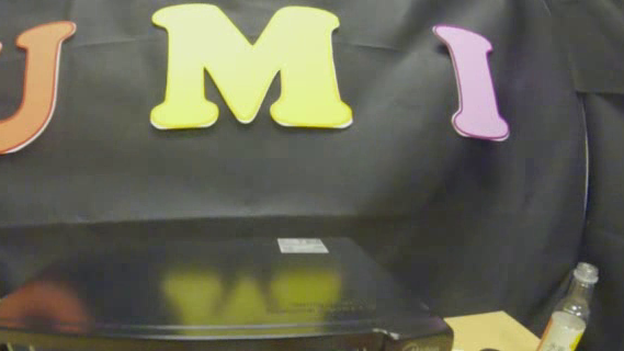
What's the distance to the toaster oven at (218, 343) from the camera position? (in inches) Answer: 6.6in
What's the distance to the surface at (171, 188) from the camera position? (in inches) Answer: 21.6in
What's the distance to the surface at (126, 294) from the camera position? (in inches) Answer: 8.4in
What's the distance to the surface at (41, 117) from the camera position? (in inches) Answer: 19.2in
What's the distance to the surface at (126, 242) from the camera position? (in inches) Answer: 20.4in
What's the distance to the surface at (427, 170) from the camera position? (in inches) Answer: 26.1in
